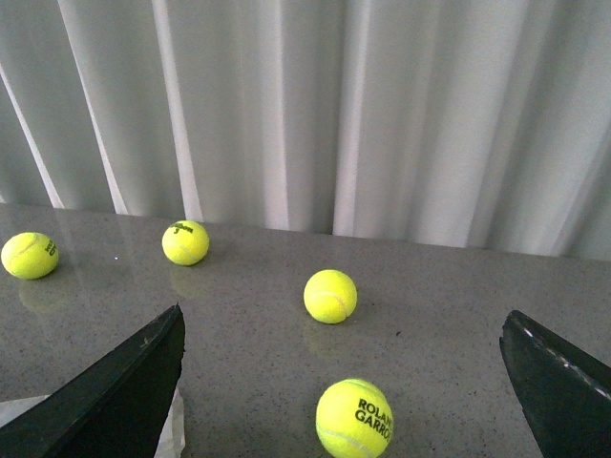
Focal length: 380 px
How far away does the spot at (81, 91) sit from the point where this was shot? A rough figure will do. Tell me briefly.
Approximately 62 cm.
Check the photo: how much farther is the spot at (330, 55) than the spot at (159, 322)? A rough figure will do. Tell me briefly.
The spot at (330, 55) is 46 cm farther back.
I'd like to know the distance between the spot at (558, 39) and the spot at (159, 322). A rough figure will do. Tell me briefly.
They're about 62 cm apart.
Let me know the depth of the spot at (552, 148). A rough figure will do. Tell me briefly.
It's roughly 57 cm from the lens.
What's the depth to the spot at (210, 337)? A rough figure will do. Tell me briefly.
Approximately 46 cm.
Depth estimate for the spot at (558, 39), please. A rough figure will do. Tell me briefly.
Roughly 50 cm from the viewpoint.
